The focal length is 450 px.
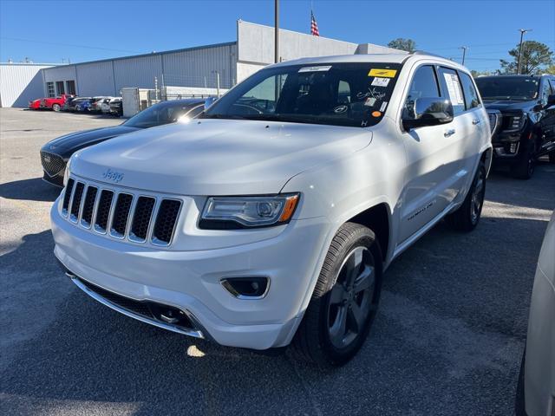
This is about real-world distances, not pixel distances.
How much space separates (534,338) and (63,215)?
8.14 ft

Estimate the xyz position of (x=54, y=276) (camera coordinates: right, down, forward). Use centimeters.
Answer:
(-191, 58, 385)

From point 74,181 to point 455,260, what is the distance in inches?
133

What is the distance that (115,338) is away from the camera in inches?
115

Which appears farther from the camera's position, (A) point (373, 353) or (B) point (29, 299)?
(B) point (29, 299)

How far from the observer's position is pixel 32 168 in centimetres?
898

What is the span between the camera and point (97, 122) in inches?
1018

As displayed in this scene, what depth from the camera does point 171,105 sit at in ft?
26.6

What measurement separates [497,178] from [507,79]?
2314 millimetres

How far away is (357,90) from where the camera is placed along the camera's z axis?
331 cm

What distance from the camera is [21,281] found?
12.3ft

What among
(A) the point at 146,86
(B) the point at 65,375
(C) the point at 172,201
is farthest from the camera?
(A) the point at 146,86

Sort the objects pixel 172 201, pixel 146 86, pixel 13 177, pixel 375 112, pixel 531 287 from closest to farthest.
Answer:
pixel 172 201
pixel 375 112
pixel 531 287
pixel 13 177
pixel 146 86

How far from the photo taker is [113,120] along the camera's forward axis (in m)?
28.9

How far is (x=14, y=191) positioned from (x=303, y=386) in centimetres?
632

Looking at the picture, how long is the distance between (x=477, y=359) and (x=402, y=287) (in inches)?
40.1

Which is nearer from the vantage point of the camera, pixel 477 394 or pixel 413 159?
pixel 477 394

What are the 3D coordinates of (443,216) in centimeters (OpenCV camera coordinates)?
(154, 8, 417)

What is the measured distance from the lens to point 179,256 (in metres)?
2.03

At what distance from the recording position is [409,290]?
364cm

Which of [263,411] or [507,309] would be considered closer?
[263,411]

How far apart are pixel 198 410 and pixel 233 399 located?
0.19 m

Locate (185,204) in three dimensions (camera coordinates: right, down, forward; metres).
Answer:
(-0.43, -0.02, 2.07)
